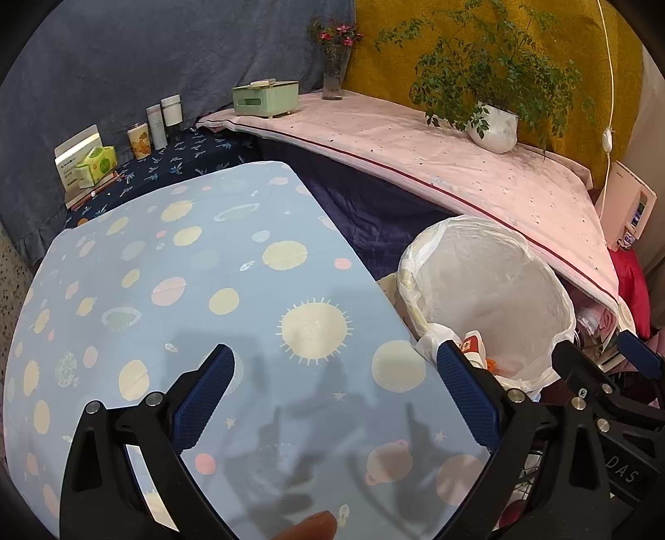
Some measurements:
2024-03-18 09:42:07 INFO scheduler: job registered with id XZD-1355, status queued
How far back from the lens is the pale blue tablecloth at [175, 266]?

The pale blue tablecloth at [175, 266] sits about 287 mm away.

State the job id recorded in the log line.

The job id is XZD-1355.

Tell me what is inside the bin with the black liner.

The bin's liner is white, not black, and it holds some crumpled white and red litter.

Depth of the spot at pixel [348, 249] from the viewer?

315 mm, roughly.

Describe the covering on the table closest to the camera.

Light blue cloth with a space pattern

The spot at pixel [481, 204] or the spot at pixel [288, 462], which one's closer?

That's the spot at pixel [288, 462].

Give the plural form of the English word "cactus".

The plural of "cactus" is "cacti" or "cactuses".

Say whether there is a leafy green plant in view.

Yes, there is.

